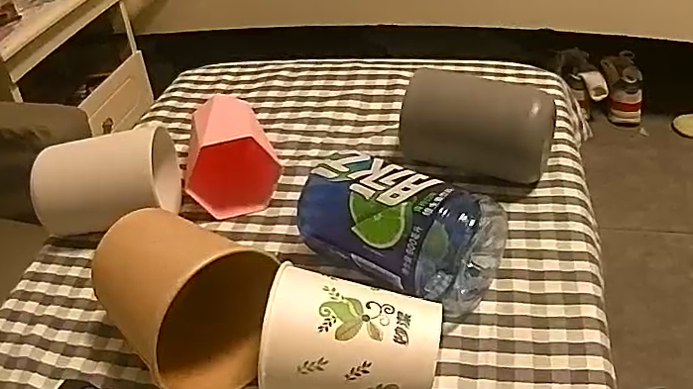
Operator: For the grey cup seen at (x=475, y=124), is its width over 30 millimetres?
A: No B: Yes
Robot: B
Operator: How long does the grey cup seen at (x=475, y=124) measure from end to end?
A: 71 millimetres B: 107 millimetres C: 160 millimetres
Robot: B
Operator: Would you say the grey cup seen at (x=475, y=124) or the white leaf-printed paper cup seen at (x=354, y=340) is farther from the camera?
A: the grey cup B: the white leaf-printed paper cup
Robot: A
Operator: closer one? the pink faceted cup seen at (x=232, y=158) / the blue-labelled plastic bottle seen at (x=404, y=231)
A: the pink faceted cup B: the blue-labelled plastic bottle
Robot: B
